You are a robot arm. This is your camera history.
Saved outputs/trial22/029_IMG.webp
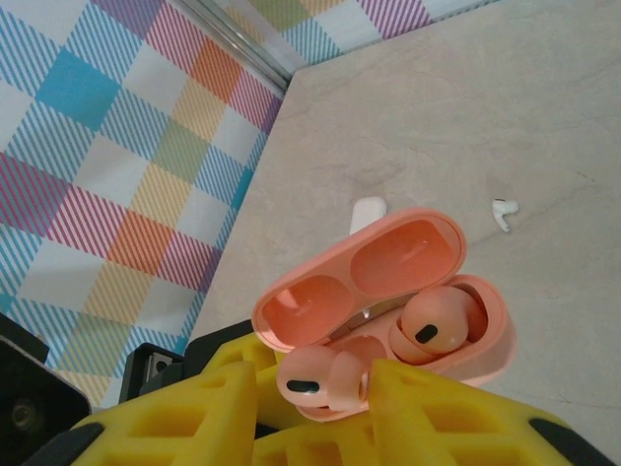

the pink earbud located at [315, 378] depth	93 mm
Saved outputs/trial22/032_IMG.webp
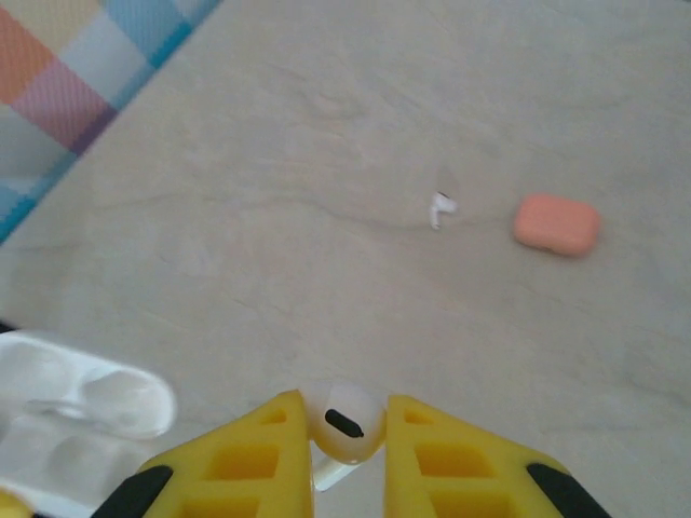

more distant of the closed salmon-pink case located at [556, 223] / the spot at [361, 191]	the spot at [361, 191]
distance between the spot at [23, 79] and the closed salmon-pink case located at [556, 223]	628 mm
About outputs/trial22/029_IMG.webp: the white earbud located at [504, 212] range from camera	371 mm
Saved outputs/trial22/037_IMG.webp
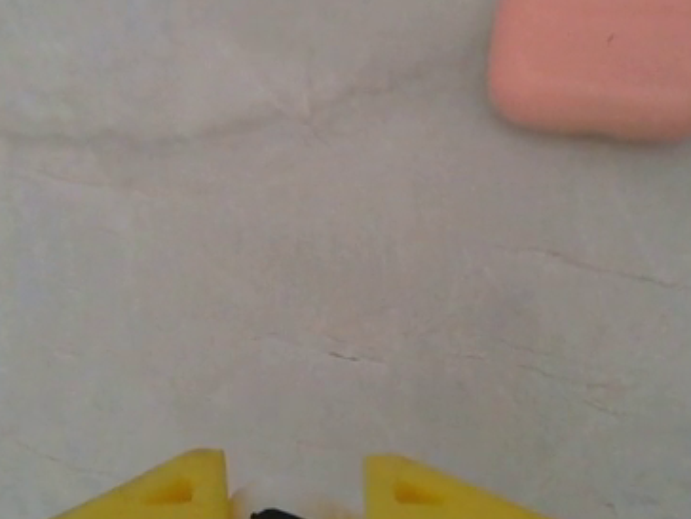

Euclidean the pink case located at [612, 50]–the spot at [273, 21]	102 mm
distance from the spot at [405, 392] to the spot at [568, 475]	48 mm
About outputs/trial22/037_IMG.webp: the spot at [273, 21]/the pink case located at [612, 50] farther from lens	the spot at [273, 21]
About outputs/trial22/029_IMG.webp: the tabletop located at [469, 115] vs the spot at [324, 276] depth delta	350 mm
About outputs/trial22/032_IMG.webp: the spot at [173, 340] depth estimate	414 mm
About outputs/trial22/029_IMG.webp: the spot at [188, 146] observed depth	693 mm
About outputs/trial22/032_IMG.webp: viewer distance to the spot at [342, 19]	518 mm
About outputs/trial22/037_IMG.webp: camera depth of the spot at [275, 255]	229 mm
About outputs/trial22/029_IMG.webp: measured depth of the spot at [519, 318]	333 mm
